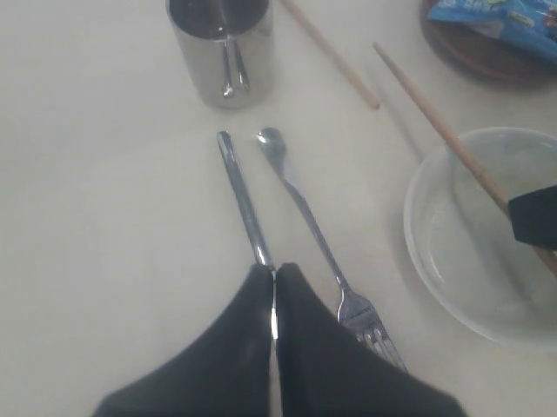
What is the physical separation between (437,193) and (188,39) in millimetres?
190

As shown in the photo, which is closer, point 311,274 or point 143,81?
point 311,274

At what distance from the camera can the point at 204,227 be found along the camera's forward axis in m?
0.30

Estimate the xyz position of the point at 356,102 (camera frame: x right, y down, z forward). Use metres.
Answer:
(0.064, -0.070, 0.346)

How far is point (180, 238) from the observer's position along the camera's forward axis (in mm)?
303

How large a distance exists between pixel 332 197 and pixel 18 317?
0.741 feet

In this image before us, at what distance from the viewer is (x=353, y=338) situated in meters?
0.08

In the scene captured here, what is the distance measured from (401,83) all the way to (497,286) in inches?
6.71

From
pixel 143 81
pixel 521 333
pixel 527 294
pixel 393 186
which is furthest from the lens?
pixel 143 81

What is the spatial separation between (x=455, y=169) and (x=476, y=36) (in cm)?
14.7

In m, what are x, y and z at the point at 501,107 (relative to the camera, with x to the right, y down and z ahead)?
(0.176, -0.064, 0.339)

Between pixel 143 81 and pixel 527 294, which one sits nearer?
pixel 527 294

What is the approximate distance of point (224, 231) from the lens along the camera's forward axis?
304 mm

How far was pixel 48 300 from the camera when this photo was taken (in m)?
0.29

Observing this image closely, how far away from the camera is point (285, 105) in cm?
34.6

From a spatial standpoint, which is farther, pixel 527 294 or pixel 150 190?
pixel 150 190

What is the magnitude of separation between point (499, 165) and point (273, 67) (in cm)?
17.6

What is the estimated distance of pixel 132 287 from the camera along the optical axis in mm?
290

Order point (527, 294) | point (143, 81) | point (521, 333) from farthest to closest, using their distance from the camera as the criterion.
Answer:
point (143, 81), point (527, 294), point (521, 333)

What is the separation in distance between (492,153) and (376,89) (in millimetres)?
114

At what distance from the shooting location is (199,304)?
0.929 ft

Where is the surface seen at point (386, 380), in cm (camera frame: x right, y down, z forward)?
(1.6, 2.8, 6.2)

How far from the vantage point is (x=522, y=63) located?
13.51 inches
